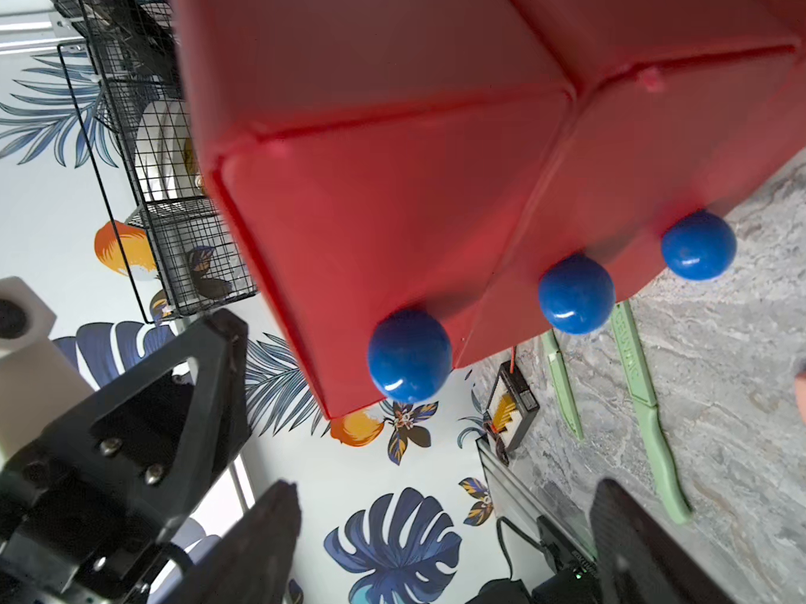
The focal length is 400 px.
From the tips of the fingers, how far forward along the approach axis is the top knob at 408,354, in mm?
45 millimeters
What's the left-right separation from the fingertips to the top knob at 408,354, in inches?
Left by 0.5 inches
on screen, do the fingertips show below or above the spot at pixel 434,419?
Below
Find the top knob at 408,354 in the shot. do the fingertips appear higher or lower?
Lower
